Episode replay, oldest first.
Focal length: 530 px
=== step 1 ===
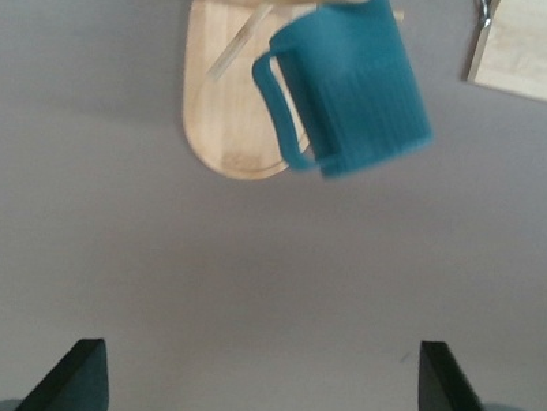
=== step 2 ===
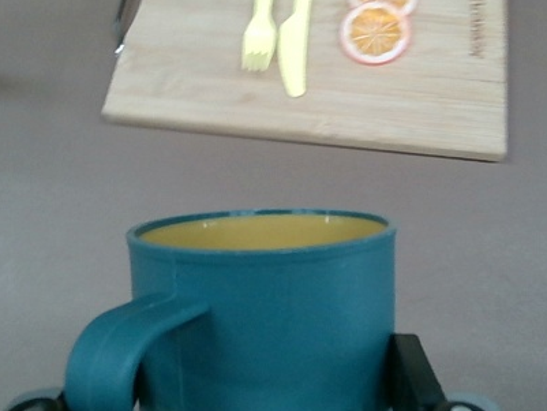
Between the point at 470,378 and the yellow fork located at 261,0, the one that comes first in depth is the point at 470,378.
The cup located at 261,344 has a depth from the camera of 4.7 in.
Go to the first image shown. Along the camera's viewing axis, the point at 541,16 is 21.9 in out.
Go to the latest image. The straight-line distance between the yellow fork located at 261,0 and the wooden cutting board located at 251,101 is 3.8 in.
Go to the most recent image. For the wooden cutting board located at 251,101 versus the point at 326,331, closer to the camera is the point at 326,331.
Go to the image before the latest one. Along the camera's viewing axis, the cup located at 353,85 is 11.7 in out.
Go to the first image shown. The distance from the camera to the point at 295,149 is 12.3 in.
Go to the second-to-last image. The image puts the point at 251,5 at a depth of 19.7 in.
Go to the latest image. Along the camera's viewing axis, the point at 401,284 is 15.3 in out.
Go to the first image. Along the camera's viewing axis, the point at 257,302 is 24.5 in out.
